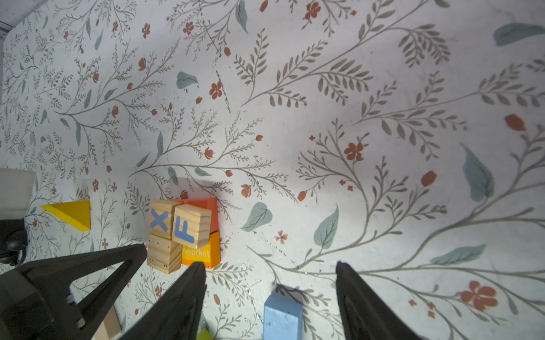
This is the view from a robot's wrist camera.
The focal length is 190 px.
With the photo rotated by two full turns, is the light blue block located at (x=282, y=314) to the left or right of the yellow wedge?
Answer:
right
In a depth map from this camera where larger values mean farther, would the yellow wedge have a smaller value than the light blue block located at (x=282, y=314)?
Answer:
no
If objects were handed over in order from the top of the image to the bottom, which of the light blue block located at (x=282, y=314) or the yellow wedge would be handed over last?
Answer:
the light blue block
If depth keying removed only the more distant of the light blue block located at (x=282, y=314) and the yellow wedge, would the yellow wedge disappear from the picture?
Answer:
yes
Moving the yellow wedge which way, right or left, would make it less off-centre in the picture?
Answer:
right
